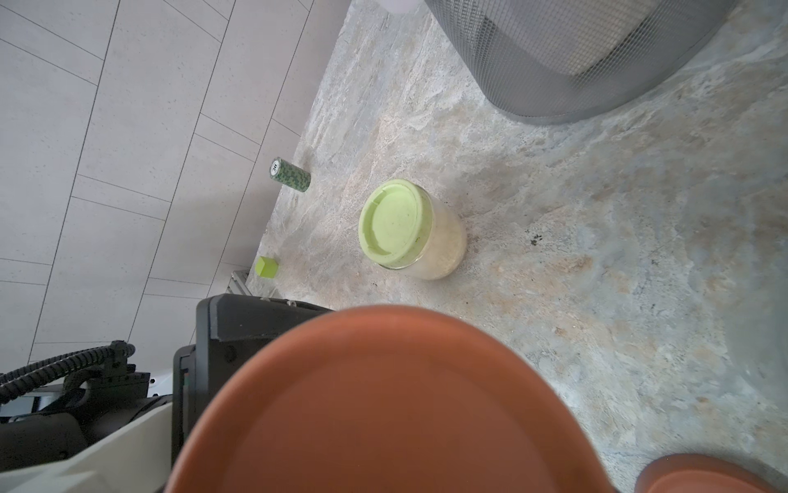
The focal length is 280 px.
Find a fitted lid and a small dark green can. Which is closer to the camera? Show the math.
Fitted lid: at (395, 221), depth ~ 27.2 cm
Small dark green can: at (285, 173), depth ~ 52.2 cm
Comparison: 27.2 < 52.2
Closer: fitted lid
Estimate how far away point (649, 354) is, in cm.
22.1
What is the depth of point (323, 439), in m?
0.06
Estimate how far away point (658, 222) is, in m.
0.23
